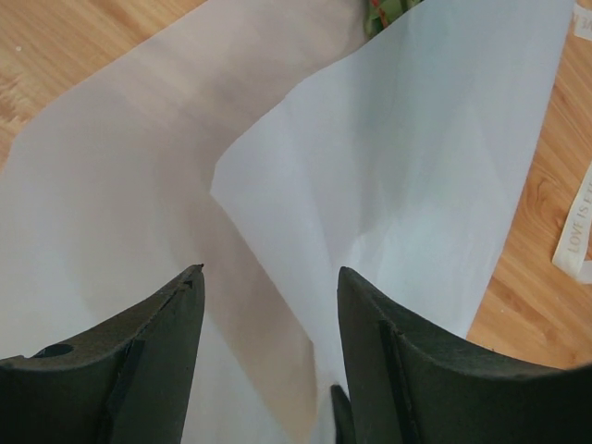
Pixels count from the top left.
Question: What's the distance to the point at (251, 375) from the camera position, in centimetres? Number only.
Answer: 31.0

Question: What's the camera depth reading for the point at (299, 307), in centimetres? Number only.
Answer: 31.5

Question: In this picture, how far from the camera is the point at (247, 377), in centimetres? Number only.
Answer: 30.9

Question: Along the viewing direction, how far away is the point at (400, 333), in centimetres? Number only.
Answer: 8.7

Question: So how far away from us is the point at (167, 96) in this picture, in centimetres? Number only.
Answer: 25.4

